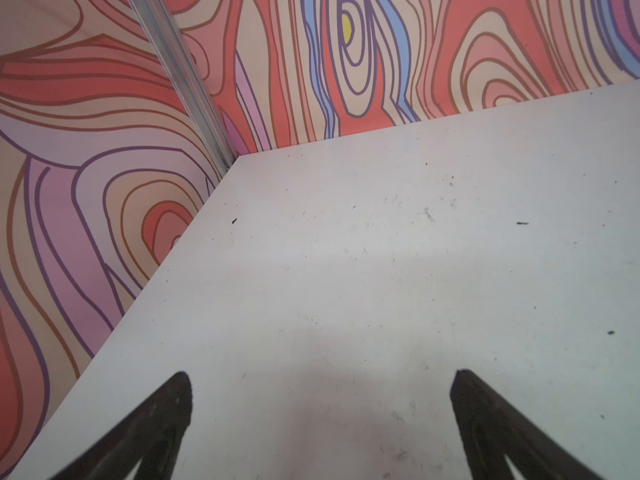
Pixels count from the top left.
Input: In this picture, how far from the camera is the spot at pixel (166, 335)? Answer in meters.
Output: 0.241 m
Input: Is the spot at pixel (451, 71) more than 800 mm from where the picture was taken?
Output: no
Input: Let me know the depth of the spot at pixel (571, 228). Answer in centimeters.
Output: 20.7 cm
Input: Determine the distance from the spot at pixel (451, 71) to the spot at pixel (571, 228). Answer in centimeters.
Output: 28.6 cm
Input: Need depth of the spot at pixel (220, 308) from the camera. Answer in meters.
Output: 0.247 m
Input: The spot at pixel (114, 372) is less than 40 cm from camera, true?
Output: yes
